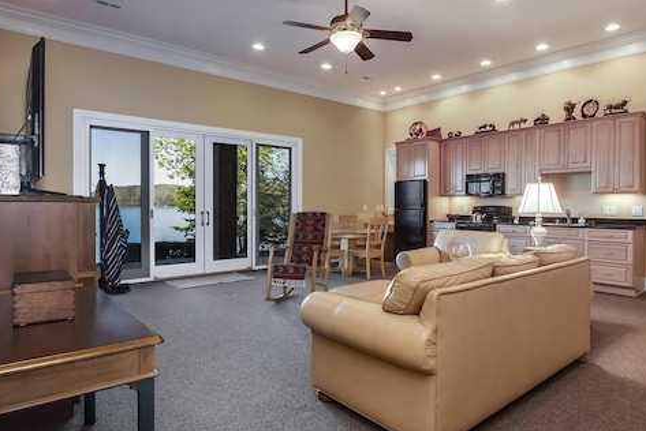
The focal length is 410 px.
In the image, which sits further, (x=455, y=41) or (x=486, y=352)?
(x=455, y=41)

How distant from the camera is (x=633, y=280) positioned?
4941 mm

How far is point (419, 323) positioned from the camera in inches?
72.5

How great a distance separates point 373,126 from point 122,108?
4.85m

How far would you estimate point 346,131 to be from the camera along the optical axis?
8.32 metres

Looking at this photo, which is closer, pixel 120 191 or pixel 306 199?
pixel 120 191

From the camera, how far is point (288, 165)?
763 cm

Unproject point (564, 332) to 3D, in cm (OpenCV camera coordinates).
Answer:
(160, 77, 263)

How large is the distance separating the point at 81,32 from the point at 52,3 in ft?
2.02

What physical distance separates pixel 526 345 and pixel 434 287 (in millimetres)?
816

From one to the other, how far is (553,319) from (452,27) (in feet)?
13.4

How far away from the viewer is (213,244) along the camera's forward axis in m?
6.81

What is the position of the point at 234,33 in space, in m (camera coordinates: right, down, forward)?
(-1.17, -2.45, 5.58)

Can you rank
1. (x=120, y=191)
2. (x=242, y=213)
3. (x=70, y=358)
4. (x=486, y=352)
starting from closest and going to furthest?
(x=70, y=358) < (x=486, y=352) < (x=120, y=191) < (x=242, y=213)

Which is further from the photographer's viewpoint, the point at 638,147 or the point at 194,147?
the point at 194,147

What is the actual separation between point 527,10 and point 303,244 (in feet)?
12.8

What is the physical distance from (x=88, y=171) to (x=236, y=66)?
2726 millimetres

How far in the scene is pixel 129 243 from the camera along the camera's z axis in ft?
19.9

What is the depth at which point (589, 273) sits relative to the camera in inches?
116

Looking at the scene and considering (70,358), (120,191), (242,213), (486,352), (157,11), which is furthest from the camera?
(242,213)

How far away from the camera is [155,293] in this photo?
216 inches

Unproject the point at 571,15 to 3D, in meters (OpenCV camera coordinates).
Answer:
(3.04, -2.44, 4.72)

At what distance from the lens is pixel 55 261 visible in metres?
2.39
